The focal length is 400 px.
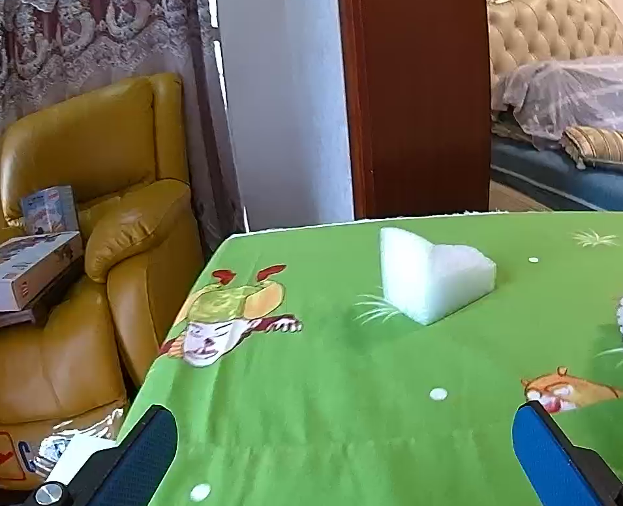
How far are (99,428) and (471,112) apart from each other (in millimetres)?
1049

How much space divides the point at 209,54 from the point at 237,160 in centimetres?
47.5

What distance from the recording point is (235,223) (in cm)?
175.4

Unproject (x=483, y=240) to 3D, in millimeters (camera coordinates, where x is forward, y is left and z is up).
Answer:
(400, -181, 16)

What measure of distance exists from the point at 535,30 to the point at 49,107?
2351mm

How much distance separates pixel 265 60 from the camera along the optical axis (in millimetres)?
1335

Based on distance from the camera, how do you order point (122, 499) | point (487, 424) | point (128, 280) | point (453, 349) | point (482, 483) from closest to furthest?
1. point (122, 499)
2. point (482, 483)
3. point (487, 424)
4. point (453, 349)
5. point (128, 280)

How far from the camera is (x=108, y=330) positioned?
0.822 meters

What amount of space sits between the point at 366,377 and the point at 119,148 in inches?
53.77

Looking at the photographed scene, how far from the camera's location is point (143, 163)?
1.337 meters

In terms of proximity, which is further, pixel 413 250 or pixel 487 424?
pixel 413 250

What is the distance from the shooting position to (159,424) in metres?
0.100

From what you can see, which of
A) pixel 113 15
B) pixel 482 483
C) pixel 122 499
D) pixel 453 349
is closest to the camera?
pixel 122 499

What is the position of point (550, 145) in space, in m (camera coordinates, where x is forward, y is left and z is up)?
(1.412, -0.964, 0.470)

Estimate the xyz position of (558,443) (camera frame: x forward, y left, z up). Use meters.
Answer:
(0.077, -0.060, -0.046)

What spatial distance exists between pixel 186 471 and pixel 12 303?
2.717ft

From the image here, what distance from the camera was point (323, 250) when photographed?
42.5cm

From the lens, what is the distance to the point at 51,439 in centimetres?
76.8

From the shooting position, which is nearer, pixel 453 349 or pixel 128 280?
pixel 453 349

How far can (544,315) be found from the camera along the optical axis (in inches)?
10.55

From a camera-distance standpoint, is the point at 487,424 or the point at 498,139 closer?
the point at 487,424

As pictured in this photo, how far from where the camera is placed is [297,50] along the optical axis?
4.236 ft

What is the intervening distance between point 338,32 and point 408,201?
13.74 inches
